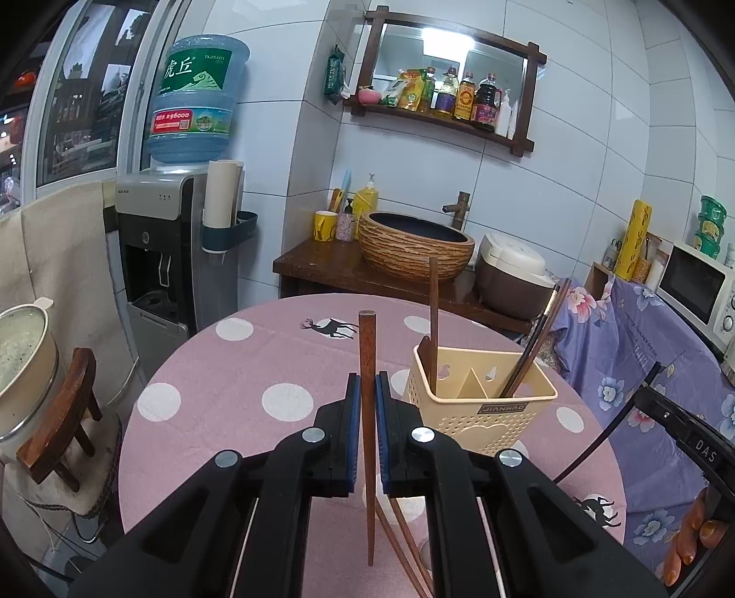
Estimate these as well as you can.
- Compare the depth of the point at column 505, row 232 and the point at column 517, row 379; which is closer to the camera?
- the point at column 517, row 379
- Which would the camera see as farther away: the point at column 421, row 95 or the point at column 209, row 221?
- the point at column 421, row 95
- Depth reading at the point at column 323, row 71?
- 640 mm
- What depth does the camera see the point at column 407, row 347 at?
- 526 mm
- i need the depth for the point at column 388, row 543
- 207 mm
- Estimate the real-world distance between the point at column 517, row 379 and the point at column 505, row 232.
- 993 mm
